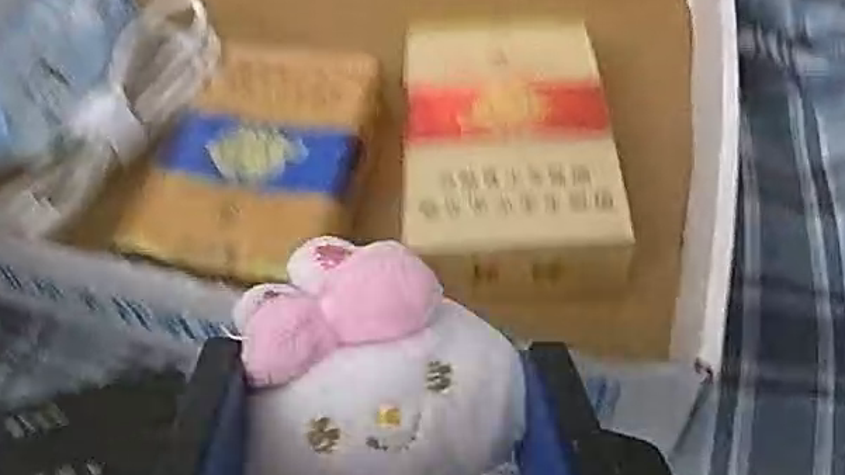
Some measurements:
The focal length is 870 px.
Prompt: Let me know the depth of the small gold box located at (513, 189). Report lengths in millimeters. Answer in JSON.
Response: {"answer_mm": 212}

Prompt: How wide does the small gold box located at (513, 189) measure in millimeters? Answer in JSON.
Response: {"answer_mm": 55}

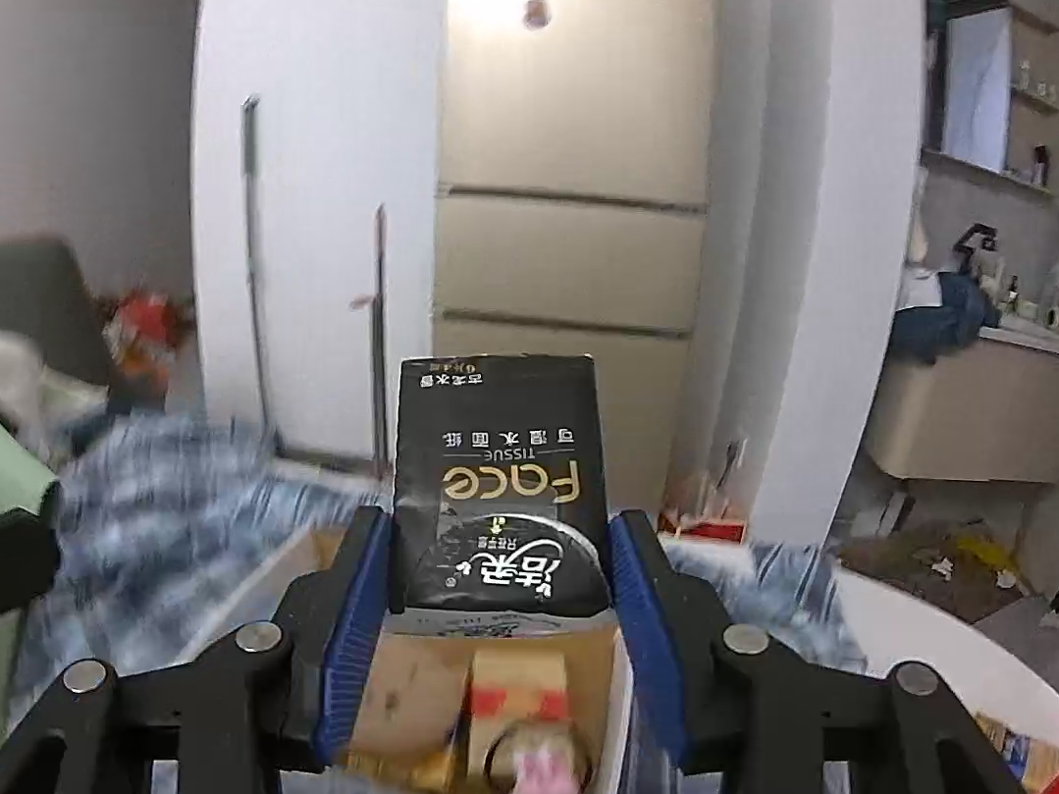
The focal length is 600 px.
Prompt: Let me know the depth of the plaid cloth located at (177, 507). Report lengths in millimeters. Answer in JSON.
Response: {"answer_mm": 460}

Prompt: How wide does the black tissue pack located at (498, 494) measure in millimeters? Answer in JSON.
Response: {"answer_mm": 43}

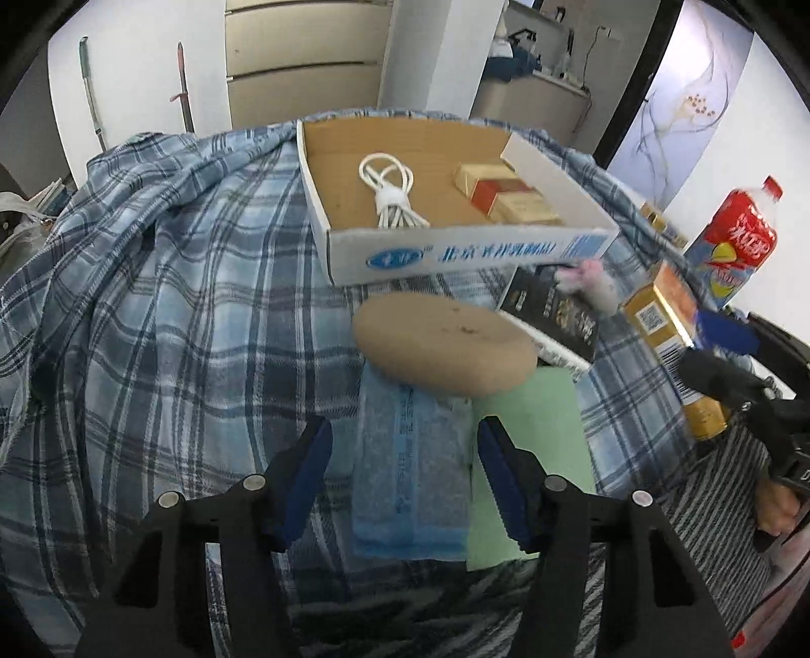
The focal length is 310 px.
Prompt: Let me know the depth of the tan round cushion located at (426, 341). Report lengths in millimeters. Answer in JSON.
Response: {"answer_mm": 105}

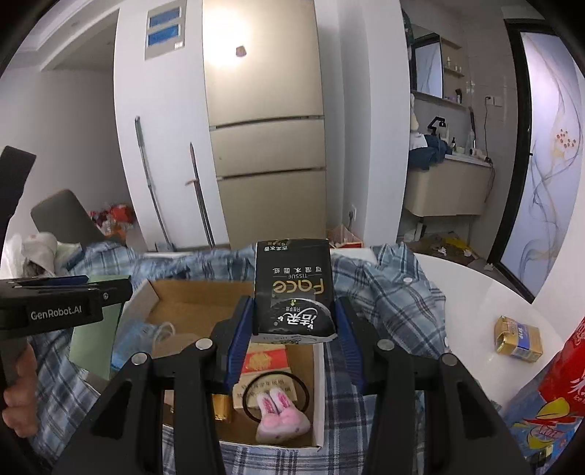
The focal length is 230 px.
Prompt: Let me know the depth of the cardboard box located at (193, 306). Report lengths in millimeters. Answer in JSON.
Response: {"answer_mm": 282}

